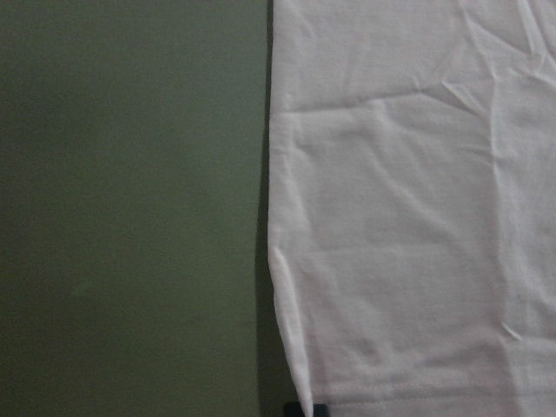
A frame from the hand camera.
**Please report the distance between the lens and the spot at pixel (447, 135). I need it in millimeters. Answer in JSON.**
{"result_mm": 186}

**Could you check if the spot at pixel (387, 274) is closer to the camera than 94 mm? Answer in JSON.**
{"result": false}

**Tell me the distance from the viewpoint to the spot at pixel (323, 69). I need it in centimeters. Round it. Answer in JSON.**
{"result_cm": 18}

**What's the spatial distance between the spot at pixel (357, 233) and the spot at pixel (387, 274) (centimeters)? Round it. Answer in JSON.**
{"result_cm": 2}

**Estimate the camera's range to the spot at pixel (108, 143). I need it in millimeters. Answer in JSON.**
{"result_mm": 160}

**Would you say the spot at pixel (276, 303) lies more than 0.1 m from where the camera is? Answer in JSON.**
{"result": true}

